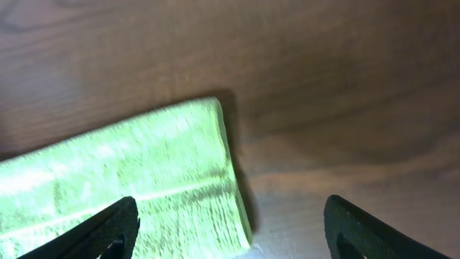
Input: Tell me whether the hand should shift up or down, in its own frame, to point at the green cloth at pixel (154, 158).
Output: down
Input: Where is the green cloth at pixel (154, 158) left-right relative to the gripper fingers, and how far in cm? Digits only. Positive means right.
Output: -5.7
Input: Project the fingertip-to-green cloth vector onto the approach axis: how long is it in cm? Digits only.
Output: 8.0
